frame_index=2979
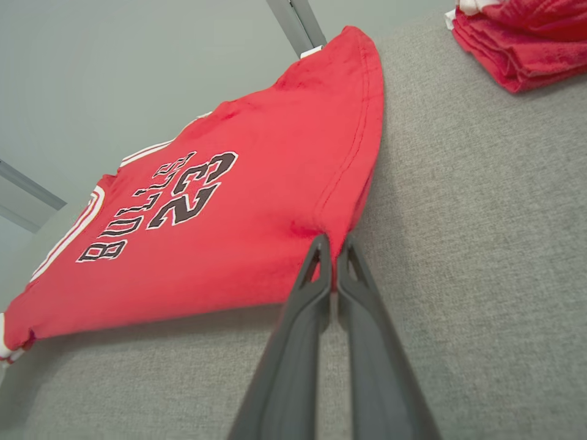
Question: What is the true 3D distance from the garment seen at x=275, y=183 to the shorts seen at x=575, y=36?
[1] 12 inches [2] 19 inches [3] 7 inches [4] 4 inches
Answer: [3]

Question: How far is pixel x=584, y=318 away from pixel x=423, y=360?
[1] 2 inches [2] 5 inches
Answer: [1]

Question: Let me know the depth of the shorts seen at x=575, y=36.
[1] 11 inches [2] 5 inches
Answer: [2]

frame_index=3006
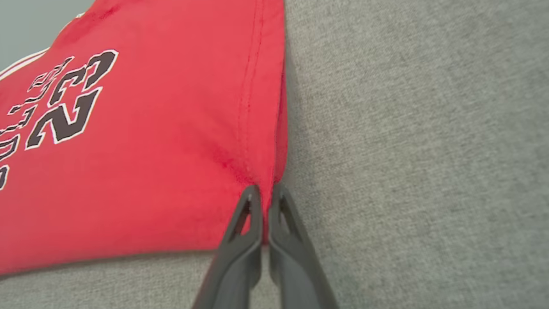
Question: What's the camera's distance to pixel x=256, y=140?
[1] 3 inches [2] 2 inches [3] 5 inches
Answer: [3]

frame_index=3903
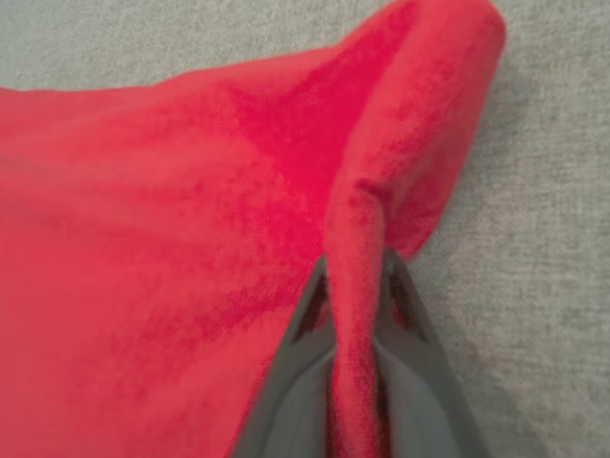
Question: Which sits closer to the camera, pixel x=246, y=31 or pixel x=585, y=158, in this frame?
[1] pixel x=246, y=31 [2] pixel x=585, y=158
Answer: [2]

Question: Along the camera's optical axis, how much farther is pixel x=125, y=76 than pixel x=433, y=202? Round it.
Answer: 4 inches.

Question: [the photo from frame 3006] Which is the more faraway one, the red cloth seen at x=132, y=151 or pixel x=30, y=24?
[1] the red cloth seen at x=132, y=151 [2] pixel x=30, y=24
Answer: [2]

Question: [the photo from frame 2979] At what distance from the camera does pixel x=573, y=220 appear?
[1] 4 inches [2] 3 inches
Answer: [1]

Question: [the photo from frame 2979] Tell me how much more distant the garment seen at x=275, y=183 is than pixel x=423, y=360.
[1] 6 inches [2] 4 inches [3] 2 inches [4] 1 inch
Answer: [2]

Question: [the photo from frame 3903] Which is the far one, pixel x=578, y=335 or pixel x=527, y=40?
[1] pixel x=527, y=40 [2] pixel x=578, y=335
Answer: [1]

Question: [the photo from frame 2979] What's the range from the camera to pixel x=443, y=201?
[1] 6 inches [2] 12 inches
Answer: [1]

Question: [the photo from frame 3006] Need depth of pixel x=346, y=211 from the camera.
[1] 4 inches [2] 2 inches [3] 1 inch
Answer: [1]

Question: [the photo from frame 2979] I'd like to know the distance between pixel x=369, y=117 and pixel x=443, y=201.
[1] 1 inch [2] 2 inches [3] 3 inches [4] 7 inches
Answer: [3]

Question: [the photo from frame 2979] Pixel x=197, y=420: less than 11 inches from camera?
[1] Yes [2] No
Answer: [1]

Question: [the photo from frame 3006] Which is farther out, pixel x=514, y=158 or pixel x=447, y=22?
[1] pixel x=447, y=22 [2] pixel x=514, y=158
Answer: [1]

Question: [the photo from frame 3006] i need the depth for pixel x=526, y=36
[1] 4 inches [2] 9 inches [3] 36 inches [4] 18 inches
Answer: [1]

